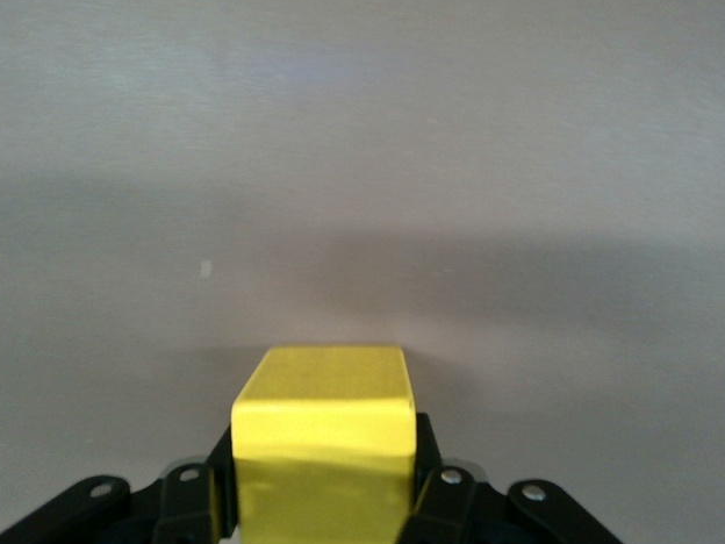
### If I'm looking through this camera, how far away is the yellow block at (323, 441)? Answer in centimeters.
Along the camera's viewing axis, the yellow block at (323, 441) is 11.9 centimeters out.

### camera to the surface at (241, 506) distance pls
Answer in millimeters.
In this image, the depth of the surface at (241, 506) is roughly 121 millimeters.

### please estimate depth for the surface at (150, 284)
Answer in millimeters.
Relative to the camera, the surface at (150, 284) sits at a depth of 162 millimeters.

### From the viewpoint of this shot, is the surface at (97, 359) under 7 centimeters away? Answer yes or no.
No

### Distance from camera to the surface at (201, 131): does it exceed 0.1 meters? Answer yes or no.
Yes

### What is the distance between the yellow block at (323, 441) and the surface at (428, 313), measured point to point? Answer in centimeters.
From the yellow block at (323, 441) to the surface at (428, 313) it is 6.2 centimeters.

